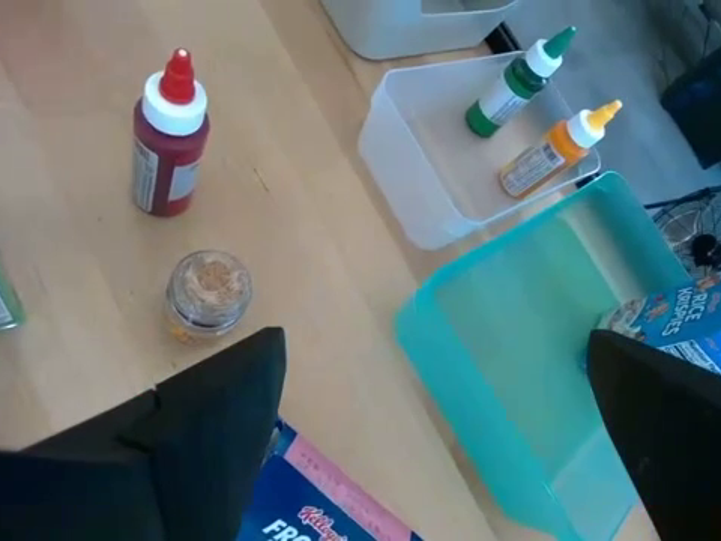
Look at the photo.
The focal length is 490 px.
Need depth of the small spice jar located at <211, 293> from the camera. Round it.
Close to 24 centimetres.
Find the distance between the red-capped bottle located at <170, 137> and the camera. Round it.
I'd say 24 centimetres.
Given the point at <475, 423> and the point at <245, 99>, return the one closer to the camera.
The point at <475, 423>, it seems.
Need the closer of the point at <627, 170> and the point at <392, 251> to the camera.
The point at <392, 251> is closest.
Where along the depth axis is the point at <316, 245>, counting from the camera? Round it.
The camera is 34 centimetres from the point at <316, 245>.
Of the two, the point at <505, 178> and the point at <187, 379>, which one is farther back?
The point at <505, 178> lies farther out.
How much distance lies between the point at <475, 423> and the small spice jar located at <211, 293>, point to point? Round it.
Close to 18 centimetres.
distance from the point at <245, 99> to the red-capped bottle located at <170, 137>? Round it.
Roughly 14 centimetres in a straight line.
